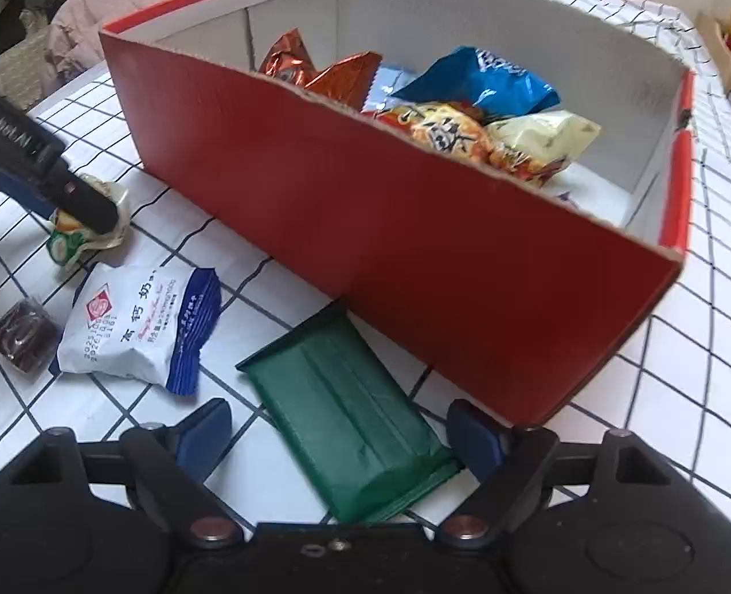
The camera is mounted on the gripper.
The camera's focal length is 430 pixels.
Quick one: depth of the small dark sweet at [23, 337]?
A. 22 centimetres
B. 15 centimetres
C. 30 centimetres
B
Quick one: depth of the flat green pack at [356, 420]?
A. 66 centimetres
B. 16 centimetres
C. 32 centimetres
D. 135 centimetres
B
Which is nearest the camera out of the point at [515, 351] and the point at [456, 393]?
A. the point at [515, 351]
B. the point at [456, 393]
A
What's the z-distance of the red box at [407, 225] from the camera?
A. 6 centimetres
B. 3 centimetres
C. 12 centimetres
C
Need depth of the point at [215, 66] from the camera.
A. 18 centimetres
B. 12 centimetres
B
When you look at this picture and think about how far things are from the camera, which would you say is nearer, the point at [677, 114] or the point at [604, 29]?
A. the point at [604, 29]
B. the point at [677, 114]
B
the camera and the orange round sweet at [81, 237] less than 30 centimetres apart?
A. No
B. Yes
B
